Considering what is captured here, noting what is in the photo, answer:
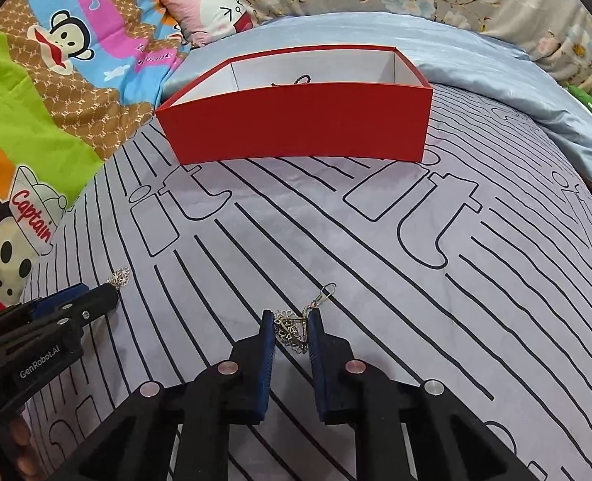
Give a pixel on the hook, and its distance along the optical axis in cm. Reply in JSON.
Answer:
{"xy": [326, 291], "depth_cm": 13.6}

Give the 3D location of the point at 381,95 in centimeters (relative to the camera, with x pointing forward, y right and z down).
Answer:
(15.0, 5.9, -10.0)

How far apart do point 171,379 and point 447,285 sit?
162 mm

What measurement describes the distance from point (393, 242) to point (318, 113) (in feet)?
0.348

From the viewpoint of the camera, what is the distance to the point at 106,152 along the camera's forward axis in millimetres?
358

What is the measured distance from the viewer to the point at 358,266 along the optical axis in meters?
0.142

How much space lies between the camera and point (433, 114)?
23.7 cm

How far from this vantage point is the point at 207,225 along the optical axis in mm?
178

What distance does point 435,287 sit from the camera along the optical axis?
12.6 centimetres

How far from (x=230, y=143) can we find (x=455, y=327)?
0.215 m

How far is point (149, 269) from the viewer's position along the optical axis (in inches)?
6.38

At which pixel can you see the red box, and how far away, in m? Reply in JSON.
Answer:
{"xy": [299, 121], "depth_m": 0.181}

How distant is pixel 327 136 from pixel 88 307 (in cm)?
20.6

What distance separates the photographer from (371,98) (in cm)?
15.4

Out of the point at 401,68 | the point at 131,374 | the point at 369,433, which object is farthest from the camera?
the point at 401,68

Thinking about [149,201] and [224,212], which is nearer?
[224,212]

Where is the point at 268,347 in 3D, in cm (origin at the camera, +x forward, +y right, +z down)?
(8.9, -1.0, 3.9)

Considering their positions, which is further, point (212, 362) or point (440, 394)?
point (212, 362)

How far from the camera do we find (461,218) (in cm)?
14.9
